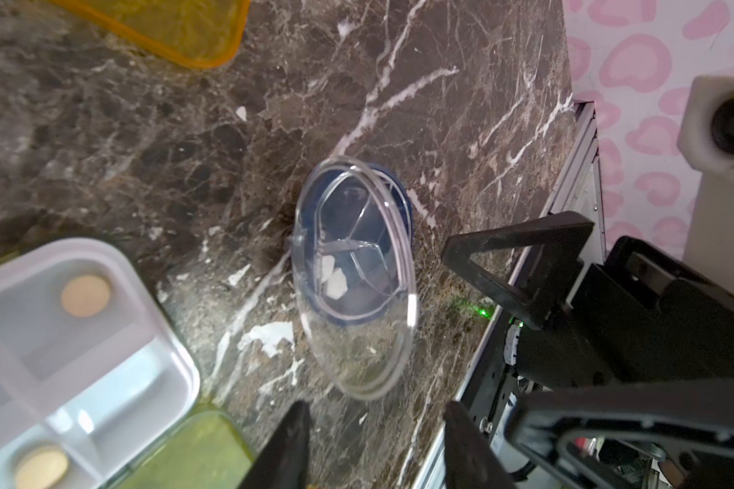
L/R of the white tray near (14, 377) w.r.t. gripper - left
